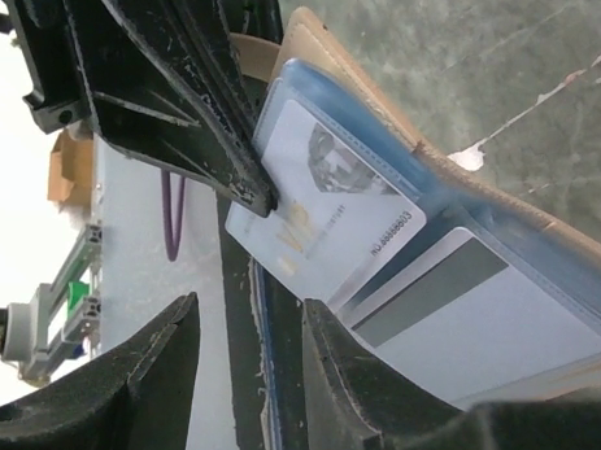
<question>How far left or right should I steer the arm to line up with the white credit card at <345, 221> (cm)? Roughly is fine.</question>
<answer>right by 3</answer>
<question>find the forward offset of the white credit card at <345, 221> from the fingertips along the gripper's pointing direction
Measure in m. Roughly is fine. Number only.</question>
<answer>0.04</answer>
